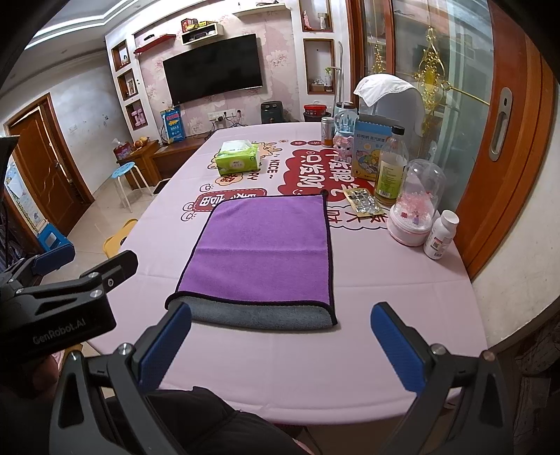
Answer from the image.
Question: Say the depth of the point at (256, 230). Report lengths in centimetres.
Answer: Approximately 48 centimetres.

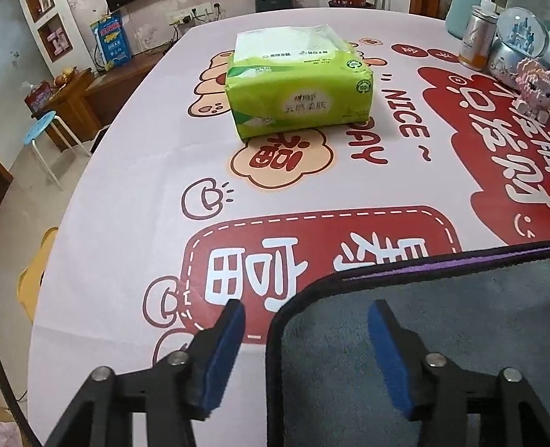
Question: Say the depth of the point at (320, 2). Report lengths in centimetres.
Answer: Approximately 138 centimetres.

